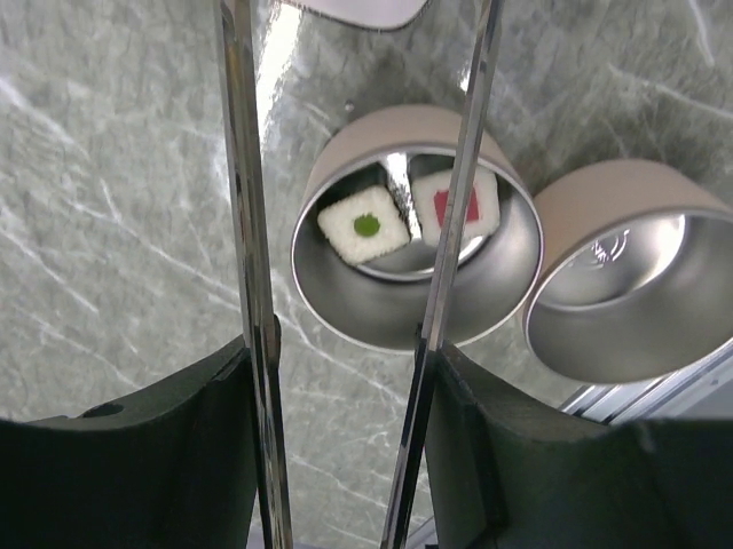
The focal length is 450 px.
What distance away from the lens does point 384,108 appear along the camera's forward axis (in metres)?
0.227

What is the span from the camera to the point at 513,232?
230mm

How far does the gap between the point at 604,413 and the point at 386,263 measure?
9.73 inches

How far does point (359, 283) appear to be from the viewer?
0.875 feet

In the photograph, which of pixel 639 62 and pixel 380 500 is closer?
pixel 639 62

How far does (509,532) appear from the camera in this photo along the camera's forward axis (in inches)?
2.45

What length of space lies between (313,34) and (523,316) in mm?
171

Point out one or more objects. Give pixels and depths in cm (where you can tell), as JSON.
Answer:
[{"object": "green-topped sushi block", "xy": [364, 225], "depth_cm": 23.6}, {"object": "red-topped sushi block", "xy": [474, 205]}]

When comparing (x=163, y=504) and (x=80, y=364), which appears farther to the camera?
(x=80, y=364)

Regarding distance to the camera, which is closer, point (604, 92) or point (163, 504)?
point (163, 504)

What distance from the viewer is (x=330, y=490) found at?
1.530 ft

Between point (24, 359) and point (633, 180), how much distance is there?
43.2 cm

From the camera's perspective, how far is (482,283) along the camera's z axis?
25.3 centimetres

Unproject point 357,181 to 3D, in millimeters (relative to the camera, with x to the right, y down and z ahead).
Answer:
(-4, -51, 240)

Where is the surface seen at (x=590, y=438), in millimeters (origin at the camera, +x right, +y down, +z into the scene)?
(21, 15, 41)

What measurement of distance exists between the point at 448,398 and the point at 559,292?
0.738ft

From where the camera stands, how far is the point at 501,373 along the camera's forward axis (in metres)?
0.350

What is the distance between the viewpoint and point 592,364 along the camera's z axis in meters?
0.264
